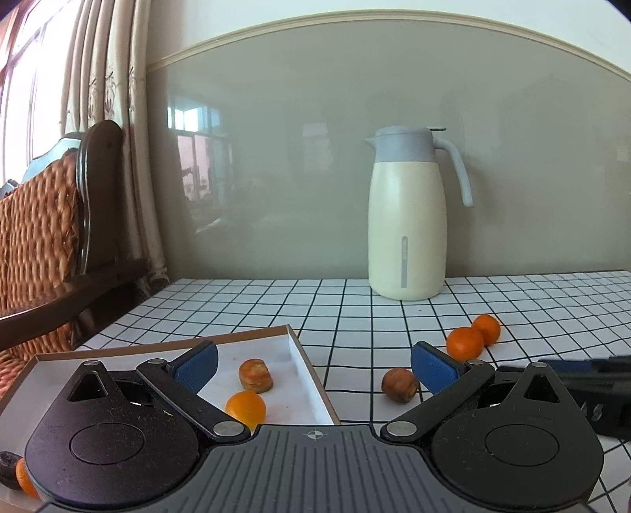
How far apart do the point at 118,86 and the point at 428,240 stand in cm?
76.3

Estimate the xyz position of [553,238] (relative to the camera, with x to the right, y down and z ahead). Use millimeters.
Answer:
(524, -75, 490)

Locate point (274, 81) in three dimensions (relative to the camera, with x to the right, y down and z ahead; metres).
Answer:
(-0.083, -0.389, 0.506)

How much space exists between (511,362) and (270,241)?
1.609ft

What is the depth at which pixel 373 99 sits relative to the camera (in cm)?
48.7

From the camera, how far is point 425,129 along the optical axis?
386 millimetres

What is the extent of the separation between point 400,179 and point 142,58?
2.192ft

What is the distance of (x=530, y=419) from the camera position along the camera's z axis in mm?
53

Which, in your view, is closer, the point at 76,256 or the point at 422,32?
the point at 422,32

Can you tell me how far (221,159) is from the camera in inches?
22.51

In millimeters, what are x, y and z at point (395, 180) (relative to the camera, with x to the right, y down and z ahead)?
(117, -134, 407)

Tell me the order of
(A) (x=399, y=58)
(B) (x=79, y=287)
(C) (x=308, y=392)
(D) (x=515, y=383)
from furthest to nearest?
(A) (x=399, y=58)
(B) (x=79, y=287)
(C) (x=308, y=392)
(D) (x=515, y=383)

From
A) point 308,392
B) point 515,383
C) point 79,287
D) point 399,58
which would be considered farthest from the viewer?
point 399,58

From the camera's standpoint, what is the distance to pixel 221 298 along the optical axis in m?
0.51

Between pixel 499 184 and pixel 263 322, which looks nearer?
pixel 263 322

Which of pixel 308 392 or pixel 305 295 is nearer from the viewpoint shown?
pixel 308 392

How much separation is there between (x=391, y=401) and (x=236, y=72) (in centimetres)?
65.3

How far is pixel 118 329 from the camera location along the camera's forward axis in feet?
1.30

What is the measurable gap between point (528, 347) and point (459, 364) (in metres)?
0.28

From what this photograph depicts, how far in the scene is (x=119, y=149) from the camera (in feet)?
1.74

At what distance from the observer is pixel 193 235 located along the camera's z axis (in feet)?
2.08

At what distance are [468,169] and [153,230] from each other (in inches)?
27.43

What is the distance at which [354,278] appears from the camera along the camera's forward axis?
0.59 meters
